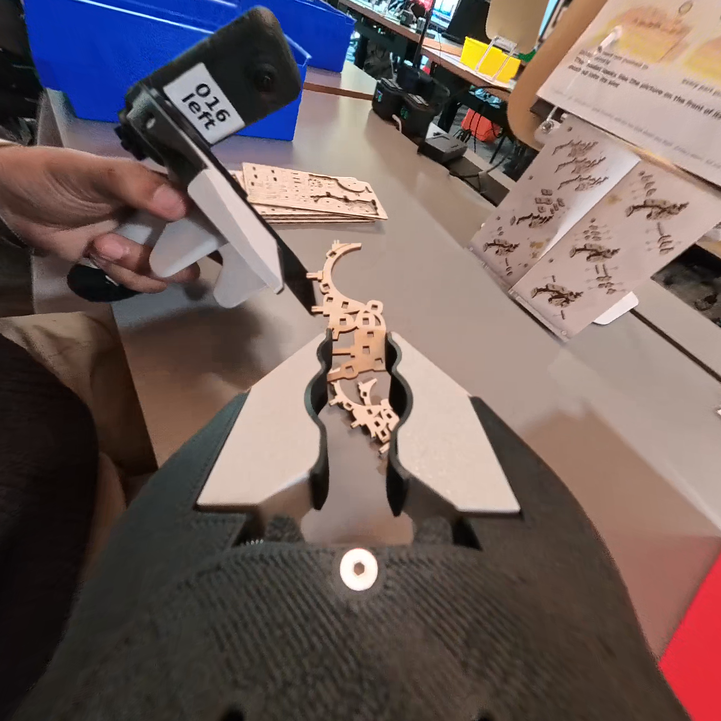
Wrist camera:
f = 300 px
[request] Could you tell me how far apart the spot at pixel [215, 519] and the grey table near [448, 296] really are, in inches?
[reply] 12.7
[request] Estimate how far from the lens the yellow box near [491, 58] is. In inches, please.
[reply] 66.8
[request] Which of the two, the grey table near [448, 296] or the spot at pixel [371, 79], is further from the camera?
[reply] spot at pixel [371, 79]
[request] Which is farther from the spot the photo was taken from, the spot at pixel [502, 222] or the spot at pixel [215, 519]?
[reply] spot at pixel [502, 222]
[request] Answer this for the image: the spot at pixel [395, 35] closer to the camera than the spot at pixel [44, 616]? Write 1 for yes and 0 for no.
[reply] 0
